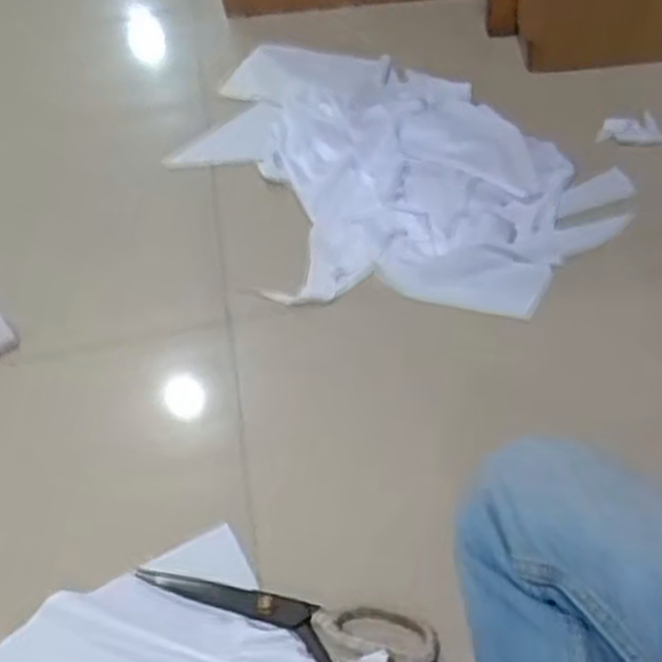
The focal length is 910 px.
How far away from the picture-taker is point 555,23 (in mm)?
1114

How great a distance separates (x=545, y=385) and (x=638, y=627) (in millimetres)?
330

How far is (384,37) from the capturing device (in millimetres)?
1180

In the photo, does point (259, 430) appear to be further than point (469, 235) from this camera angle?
No

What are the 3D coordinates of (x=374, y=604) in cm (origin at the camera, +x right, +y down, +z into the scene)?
(3.6, 21.1, 70.0)

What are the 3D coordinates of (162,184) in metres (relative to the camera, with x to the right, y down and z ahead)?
(-0.183, -0.164, 1.048)

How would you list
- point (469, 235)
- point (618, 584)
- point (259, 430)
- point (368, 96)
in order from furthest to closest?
1. point (368, 96)
2. point (469, 235)
3. point (259, 430)
4. point (618, 584)

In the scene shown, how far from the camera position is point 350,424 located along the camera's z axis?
834 mm

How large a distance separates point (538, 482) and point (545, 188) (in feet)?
1.52

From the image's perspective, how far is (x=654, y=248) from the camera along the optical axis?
0.97m

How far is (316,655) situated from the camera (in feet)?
2.23

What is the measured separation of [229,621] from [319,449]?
176mm

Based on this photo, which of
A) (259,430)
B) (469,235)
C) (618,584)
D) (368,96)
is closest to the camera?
(618,584)

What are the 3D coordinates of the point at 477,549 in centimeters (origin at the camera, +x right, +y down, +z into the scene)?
(10.4, 15.3, 62.7)

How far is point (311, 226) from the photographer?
0.99 m

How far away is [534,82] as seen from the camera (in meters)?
1.16

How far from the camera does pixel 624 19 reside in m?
1.10

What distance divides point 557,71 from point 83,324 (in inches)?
26.17

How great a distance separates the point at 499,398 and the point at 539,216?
22.8 centimetres

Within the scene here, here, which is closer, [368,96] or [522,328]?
[522,328]

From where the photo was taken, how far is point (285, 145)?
105.9 centimetres

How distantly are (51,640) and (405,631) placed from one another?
0.27 metres
